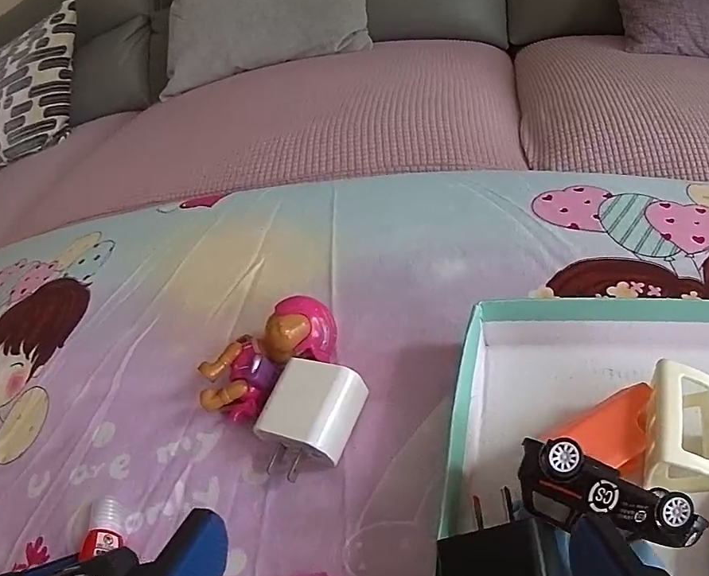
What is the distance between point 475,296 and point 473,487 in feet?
0.39

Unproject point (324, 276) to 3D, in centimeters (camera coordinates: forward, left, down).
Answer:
(32.3, 2.0, -0.8)

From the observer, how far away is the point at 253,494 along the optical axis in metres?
0.22

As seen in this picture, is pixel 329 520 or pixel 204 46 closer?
pixel 329 520

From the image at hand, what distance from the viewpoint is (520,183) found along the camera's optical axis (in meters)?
0.36

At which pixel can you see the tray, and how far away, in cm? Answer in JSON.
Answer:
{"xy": [688, 312], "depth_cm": 20.2}

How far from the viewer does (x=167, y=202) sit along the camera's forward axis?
531mm

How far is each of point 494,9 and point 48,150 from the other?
3.240 feet

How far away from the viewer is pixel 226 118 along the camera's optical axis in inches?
25.33

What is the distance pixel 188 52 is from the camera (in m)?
0.81

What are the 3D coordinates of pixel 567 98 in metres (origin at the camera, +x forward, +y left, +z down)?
(0.513, -0.243, -0.236)

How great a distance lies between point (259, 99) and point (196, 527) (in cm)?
66.9

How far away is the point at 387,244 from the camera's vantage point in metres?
0.33

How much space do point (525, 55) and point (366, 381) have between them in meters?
0.77

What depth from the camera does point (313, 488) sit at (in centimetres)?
21.3

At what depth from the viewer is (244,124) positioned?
609 millimetres

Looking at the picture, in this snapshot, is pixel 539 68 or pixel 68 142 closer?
pixel 539 68

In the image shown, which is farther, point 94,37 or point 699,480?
point 94,37
